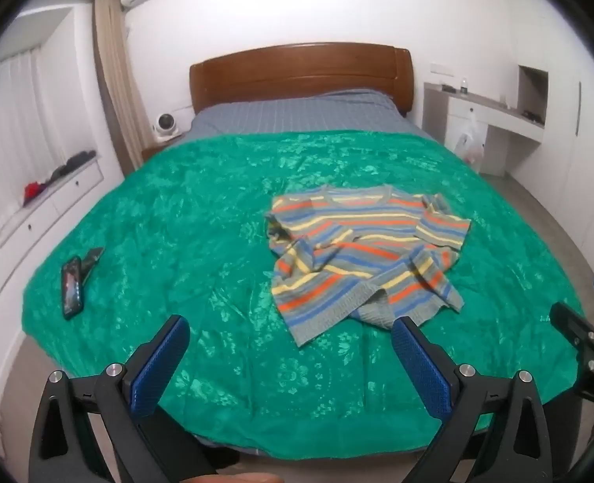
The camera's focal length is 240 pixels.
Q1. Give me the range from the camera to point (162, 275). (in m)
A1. ~0.406 m

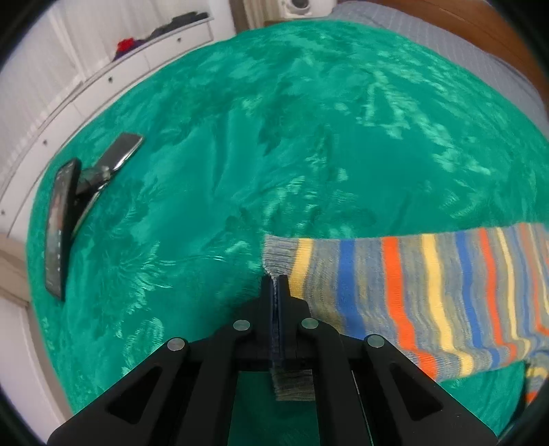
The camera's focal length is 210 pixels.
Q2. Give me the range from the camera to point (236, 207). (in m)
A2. ~0.138 m

